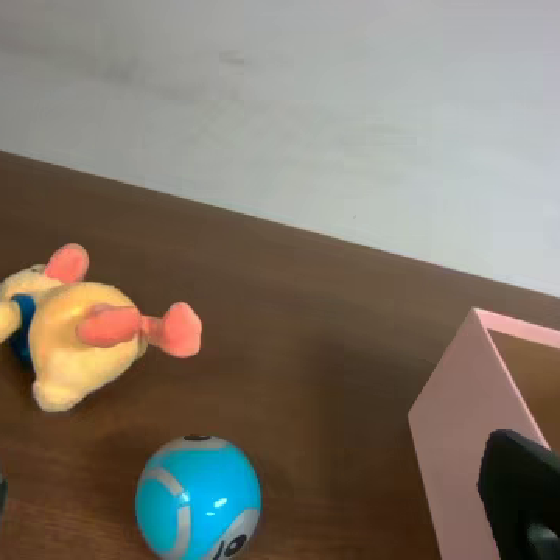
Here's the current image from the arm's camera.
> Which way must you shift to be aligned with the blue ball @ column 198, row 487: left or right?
left
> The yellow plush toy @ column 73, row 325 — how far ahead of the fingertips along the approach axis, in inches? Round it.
7
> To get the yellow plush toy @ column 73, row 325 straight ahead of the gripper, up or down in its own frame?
down
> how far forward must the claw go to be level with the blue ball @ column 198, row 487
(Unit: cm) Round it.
8
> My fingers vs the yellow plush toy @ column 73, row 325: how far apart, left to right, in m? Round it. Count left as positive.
0.09
